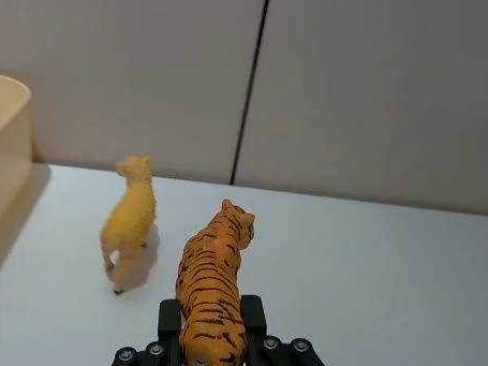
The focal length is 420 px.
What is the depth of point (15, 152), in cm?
32.4
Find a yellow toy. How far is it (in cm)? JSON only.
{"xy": [129, 219], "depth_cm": 27.0}
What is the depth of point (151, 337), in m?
0.263
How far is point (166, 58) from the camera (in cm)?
35.6
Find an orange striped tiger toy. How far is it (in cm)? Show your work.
Pixel: (212, 281)
Edges: (176, 298), (239, 302)
Size in pixels = sqrt((239 - 176)**2 + (302 - 298)**2) = 63 px
Physical size ~ 2.6 cm
Depth = focal length * physical size / size in pixels = 420 * 2.6 / 63 = 17.3 cm
